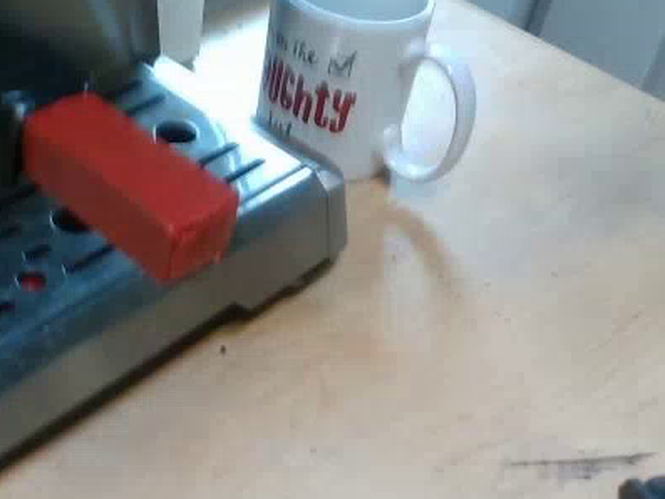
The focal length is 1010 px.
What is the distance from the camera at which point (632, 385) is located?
1.554 feet

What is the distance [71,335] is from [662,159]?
0.404m

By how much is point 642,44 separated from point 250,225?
1111 millimetres

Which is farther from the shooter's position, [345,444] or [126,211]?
[345,444]

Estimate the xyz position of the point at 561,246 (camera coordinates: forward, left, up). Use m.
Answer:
(0.546, -0.121, 0.001)

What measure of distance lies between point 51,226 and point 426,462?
180mm

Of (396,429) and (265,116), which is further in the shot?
(265,116)

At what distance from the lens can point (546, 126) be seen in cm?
63.7

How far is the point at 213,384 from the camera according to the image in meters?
0.427

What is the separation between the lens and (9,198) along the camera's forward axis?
40.9 centimetres

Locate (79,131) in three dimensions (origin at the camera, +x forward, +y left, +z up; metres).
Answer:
(0.216, 0.054, 0.025)

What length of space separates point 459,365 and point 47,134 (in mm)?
287

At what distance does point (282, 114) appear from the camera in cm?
54.2

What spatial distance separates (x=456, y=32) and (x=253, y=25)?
141 mm

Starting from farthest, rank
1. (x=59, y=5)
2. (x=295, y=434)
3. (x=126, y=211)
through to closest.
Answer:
(x=59, y=5) > (x=295, y=434) > (x=126, y=211)

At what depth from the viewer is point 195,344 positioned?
443mm

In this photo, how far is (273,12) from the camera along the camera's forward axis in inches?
20.52

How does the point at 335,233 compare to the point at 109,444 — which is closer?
the point at 109,444

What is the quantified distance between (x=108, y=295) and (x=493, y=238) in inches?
9.28

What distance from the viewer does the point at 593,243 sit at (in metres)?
0.553

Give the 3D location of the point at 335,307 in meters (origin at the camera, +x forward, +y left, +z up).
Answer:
(0.478, -0.002, -0.027)

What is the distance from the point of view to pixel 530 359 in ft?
1.557

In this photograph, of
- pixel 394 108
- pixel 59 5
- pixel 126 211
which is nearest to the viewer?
pixel 126 211
